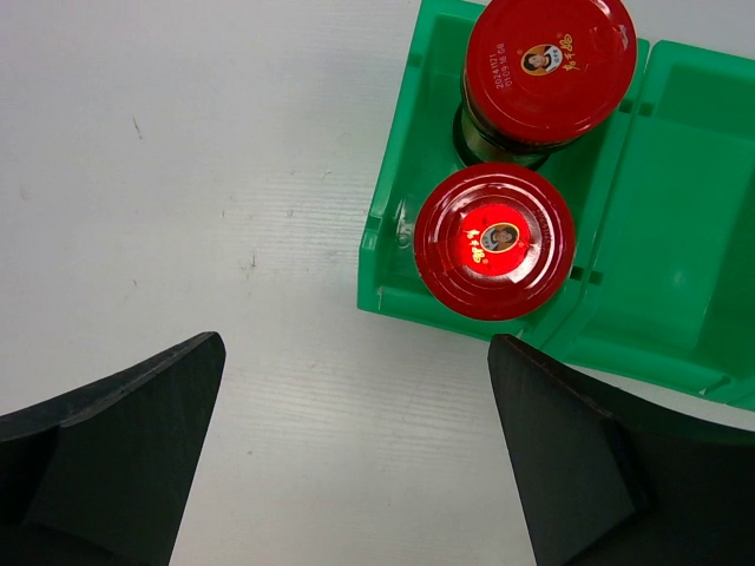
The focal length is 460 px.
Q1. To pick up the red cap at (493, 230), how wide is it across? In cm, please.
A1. 6.5 centimeters

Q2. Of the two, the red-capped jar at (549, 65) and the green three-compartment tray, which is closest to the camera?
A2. the red-capped jar

